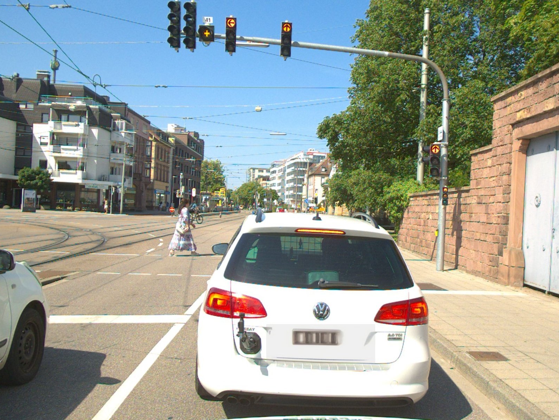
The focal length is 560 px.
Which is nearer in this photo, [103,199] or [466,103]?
[466,103]

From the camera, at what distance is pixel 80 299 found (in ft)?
29.8

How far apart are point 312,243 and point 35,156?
242 ft

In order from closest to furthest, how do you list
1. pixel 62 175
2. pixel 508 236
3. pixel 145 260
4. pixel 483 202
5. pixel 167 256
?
pixel 508 236
pixel 483 202
pixel 145 260
pixel 167 256
pixel 62 175

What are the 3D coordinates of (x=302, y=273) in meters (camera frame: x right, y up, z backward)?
(0.14, -0.39, -3.60)

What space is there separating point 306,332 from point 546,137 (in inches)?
354

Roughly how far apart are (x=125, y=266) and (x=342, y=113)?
15.5m

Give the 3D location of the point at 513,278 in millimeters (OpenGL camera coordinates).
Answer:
(4779, -1329, -11382)

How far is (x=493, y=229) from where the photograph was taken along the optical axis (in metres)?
12.5

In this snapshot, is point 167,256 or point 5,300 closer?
point 5,300

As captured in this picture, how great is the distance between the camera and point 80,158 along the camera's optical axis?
6888 cm

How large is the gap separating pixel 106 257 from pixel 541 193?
11.1 metres

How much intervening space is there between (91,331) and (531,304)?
6.55 m

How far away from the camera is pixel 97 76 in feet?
65.4

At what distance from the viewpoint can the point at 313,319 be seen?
3628mm

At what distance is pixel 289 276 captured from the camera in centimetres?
369

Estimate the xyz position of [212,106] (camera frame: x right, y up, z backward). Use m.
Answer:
(-5.02, 7.34, -42.28)

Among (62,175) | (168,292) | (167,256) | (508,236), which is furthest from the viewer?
(62,175)

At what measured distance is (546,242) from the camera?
34.6 feet

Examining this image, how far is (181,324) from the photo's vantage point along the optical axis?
23.0 feet

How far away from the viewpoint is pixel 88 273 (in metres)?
12.2

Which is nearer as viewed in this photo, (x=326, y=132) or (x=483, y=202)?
(x=483, y=202)

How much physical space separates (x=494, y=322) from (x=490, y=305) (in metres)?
1.57
